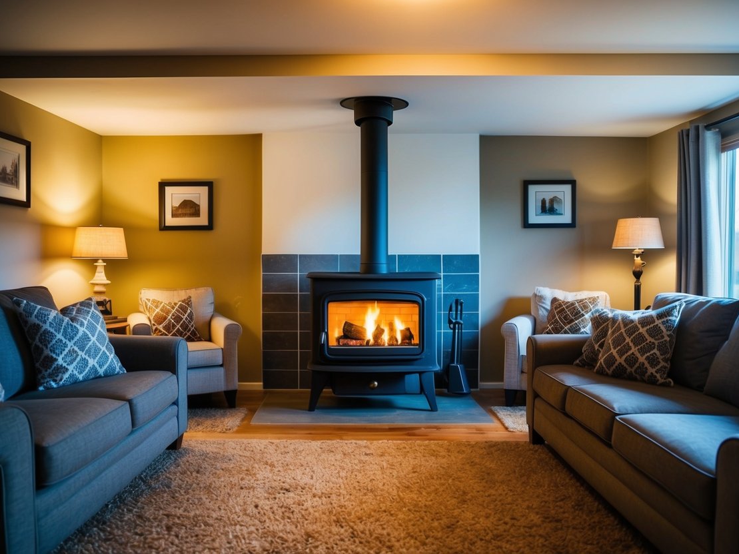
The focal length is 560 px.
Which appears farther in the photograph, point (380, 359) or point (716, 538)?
point (380, 359)

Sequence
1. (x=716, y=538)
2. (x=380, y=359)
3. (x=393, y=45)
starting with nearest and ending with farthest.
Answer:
1. (x=716, y=538)
2. (x=393, y=45)
3. (x=380, y=359)

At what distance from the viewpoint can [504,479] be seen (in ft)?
8.66

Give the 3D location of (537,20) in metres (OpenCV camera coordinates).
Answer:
(0.85, -1.30, 2.82)

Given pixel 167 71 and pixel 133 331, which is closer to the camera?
pixel 167 71

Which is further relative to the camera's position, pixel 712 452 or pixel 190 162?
pixel 190 162

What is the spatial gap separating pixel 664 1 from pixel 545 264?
2.45 meters

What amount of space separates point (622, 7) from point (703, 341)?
1627 mm

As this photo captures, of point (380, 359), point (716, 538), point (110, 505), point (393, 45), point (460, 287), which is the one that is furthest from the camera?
point (460, 287)

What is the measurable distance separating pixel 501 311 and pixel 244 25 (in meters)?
3.01

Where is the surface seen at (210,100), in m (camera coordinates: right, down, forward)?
(-1.04, -1.17, 3.67)

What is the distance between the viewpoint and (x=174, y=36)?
300cm

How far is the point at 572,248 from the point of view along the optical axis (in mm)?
4740

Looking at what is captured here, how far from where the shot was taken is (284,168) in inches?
180

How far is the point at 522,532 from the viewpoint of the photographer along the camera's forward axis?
2.11 meters

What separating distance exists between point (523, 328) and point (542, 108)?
62.0 inches

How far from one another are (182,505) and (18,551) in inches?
30.8

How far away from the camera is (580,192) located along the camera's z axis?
4.74 m

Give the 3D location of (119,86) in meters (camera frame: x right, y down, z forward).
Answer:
(-1.52, -1.16, 3.40)

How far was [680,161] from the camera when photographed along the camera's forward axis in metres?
4.02

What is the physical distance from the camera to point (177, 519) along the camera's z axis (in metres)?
2.23

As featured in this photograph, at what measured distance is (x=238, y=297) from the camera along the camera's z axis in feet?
15.5

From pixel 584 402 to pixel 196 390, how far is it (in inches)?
103
